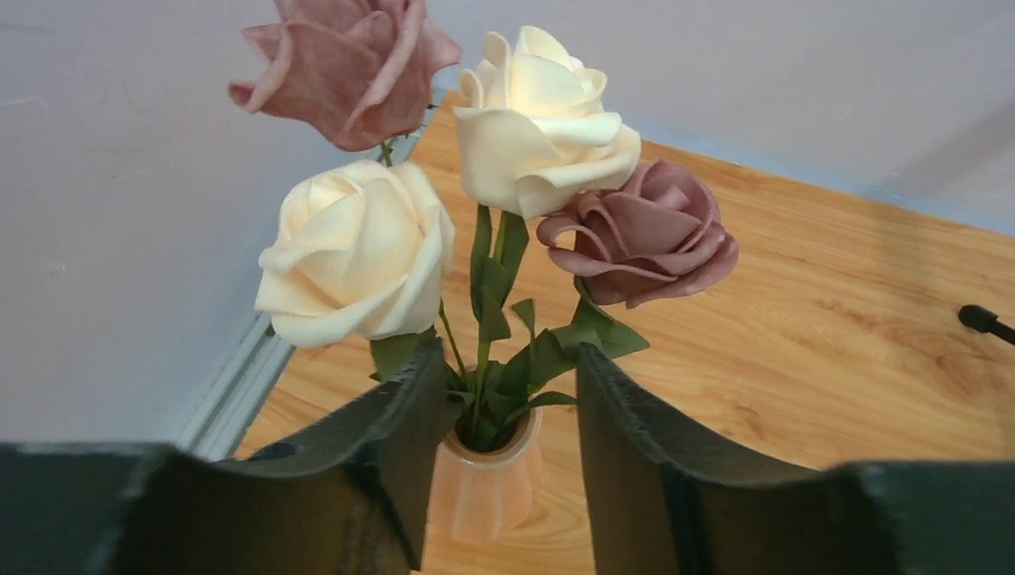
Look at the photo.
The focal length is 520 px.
Q: An arm moving in from the image's right side grabs the first object it reaches horizontally. Which is it, the dusty purple rose at column 657, row 250 or the vase?
A: the dusty purple rose
Q: In the camera's image, would moving the dusty purple rose at column 657, row 250 straight to the right head it toward the vase?
A: no
Q: To crop the vase out of the photo while keeping the dusty purple rose at column 657, row 250, which edge should you trim from: top or bottom?
A: bottom
